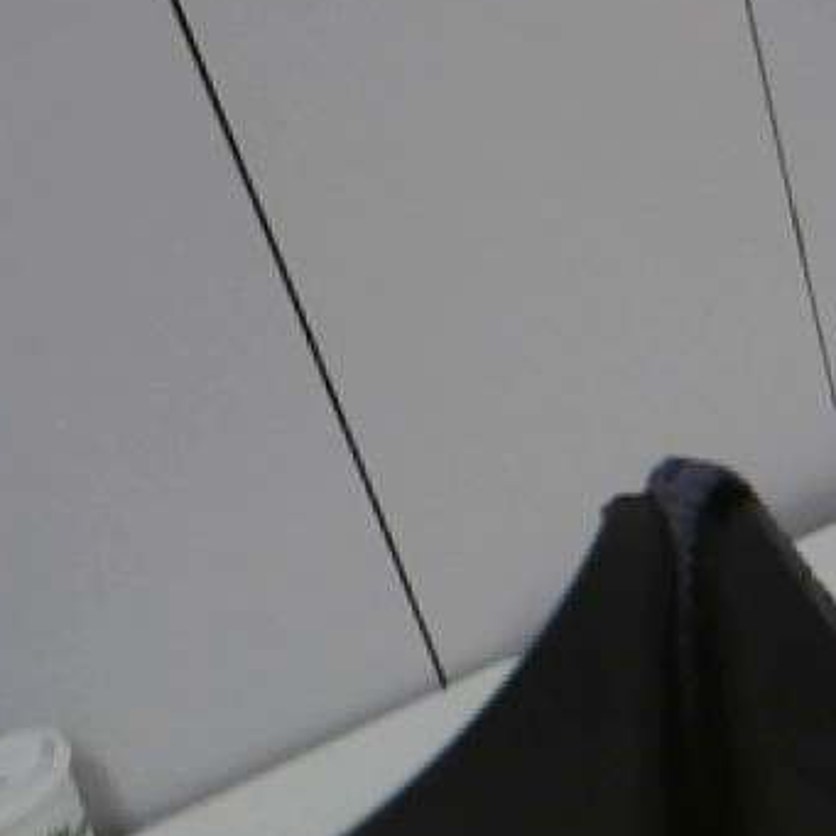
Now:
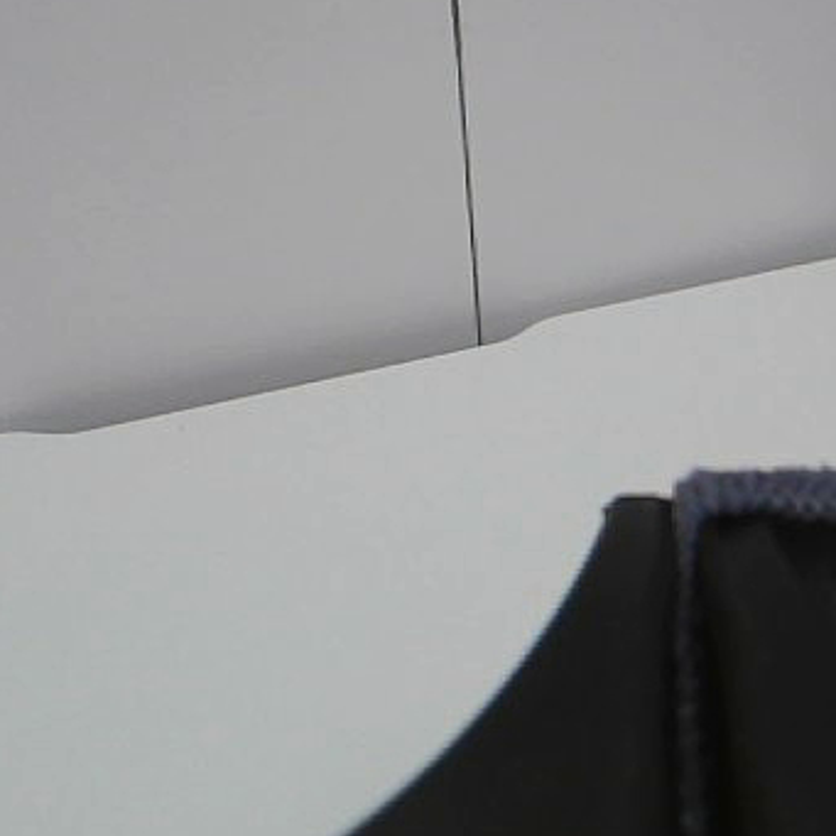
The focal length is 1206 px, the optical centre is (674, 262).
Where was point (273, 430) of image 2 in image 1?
hidden
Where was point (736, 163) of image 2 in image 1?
out of view
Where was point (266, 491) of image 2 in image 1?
hidden
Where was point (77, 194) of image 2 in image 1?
[534, 449]
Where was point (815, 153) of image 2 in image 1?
out of view
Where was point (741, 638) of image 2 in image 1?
on the gripper
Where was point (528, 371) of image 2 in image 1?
out of view
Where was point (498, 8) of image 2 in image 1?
[829, 212]
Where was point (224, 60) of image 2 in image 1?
[624, 316]
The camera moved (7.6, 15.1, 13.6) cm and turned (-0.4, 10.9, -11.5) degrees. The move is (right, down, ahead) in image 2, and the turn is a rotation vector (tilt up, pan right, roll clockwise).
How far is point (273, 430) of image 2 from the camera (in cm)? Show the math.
In image 1: hidden, so can't triangulate
Estimated depth ≈ 86.8 cm
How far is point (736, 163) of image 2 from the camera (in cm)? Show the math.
In image 1: out of view, so can't triangulate
Estimated depth ≈ 109.3 cm
